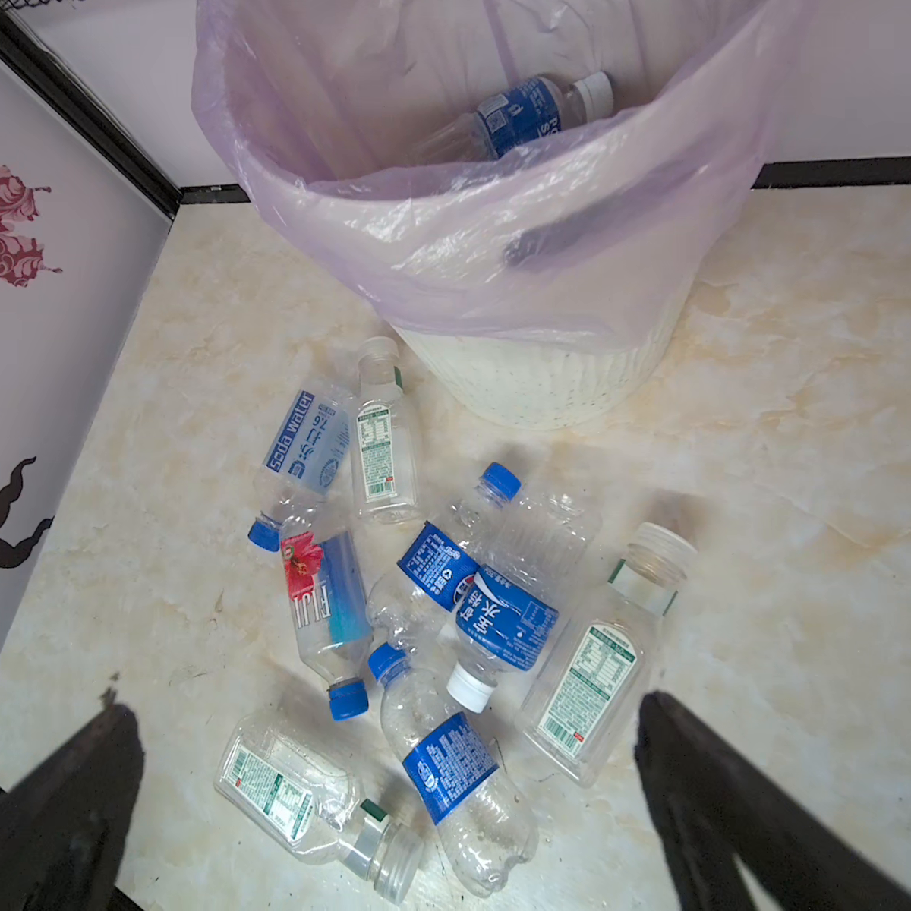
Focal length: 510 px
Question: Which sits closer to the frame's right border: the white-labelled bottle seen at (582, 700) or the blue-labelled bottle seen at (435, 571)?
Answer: the white-labelled bottle

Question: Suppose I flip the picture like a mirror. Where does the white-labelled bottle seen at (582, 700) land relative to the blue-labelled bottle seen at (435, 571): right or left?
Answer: left

